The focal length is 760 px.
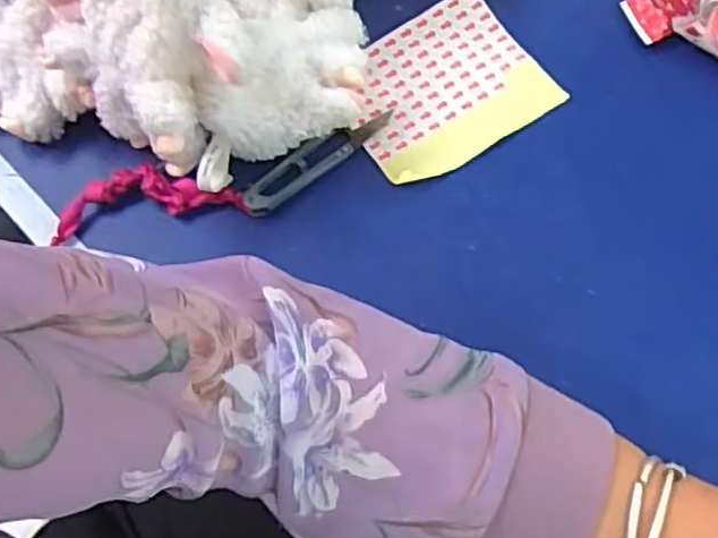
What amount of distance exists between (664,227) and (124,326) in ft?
0.993

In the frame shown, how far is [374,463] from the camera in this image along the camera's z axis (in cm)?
31.8

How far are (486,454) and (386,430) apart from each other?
1.64 inches

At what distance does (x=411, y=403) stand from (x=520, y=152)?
194 mm

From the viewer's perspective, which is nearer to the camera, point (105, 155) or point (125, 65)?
point (125, 65)

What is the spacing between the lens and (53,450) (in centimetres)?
24.9

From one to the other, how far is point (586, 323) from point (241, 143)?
0.214m

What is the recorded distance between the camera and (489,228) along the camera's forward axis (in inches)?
17.02

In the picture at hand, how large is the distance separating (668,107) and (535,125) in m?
0.080

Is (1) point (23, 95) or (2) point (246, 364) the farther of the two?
(1) point (23, 95)

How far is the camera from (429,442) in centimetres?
31.3

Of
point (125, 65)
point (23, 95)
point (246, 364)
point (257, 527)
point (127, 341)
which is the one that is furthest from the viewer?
point (257, 527)

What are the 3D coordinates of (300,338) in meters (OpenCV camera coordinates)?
(-0.024, 0.028, 0.315)

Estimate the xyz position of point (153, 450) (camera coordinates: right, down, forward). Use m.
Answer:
(-0.073, 0.064, 0.274)

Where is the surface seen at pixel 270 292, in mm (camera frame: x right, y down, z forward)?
(-38, 10, 321)

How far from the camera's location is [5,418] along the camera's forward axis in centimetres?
23.3

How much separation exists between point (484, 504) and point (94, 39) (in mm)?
300

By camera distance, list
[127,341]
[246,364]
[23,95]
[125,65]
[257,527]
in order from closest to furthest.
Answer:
1. [127,341]
2. [246,364]
3. [125,65]
4. [23,95]
5. [257,527]

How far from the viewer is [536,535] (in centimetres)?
31.7

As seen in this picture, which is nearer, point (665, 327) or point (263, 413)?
point (263, 413)

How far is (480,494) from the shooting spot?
310 millimetres

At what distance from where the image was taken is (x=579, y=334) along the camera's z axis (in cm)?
41.2

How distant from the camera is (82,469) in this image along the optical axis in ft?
0.857
